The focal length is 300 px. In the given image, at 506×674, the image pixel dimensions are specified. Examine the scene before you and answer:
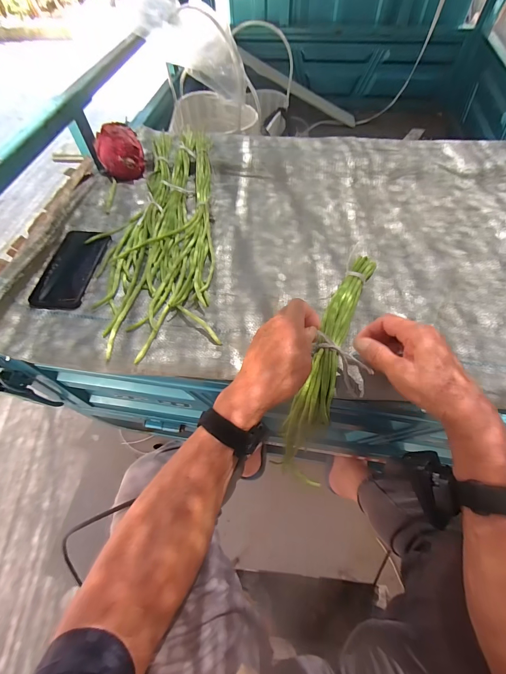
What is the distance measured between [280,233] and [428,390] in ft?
1.250

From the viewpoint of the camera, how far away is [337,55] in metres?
1.292

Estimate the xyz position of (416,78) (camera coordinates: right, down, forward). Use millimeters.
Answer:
(665, -1056, 1242)

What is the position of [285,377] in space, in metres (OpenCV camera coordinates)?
(0.035, 0.044, 0.326)

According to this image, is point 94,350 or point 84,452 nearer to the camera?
point 94,350

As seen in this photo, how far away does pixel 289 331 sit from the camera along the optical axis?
33.5 cm

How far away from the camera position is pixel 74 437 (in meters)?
1.245

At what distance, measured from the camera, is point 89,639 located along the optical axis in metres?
0.227

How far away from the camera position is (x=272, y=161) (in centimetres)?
67.8

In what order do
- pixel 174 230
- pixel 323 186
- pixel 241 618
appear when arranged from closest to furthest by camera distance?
1. pixel 241 618
2. pixel 174 230
3. pixel 323 186

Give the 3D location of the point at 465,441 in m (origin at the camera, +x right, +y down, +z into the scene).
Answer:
(0.195, 0.096, 0.281)

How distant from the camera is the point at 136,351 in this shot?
0.427 meters

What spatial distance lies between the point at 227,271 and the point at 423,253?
334 mm

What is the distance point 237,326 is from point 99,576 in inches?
12.07

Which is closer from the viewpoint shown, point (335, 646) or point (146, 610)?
point (146, 610)

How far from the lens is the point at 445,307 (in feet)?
1.486

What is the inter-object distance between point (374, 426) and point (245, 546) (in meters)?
0.704

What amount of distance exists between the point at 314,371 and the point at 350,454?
0.388 meters

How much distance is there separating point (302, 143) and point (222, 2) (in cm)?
112.9

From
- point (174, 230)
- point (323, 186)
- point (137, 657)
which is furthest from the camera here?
point (323, 186)

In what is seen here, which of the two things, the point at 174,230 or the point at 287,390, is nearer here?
the point at 287,390

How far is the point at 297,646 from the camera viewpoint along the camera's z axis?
67.7cm

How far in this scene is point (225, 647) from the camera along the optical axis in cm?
34.6
